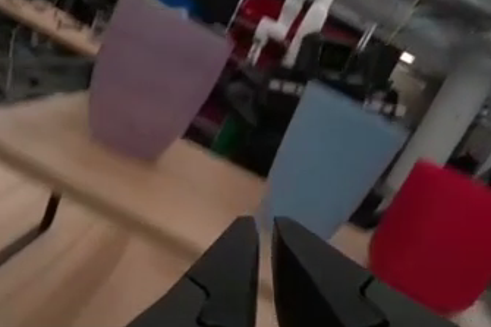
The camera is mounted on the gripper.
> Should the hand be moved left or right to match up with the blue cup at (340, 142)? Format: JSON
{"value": "right"}
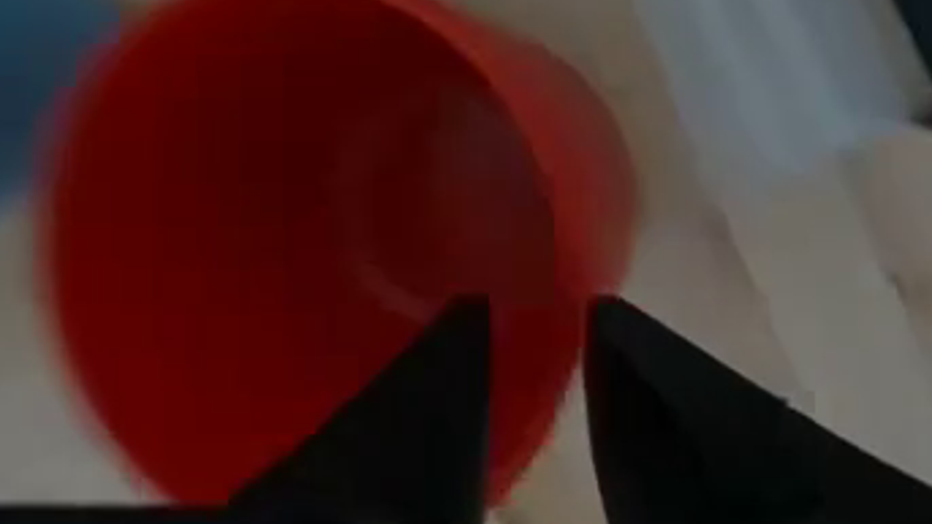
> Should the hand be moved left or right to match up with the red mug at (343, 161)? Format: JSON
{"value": "left"}
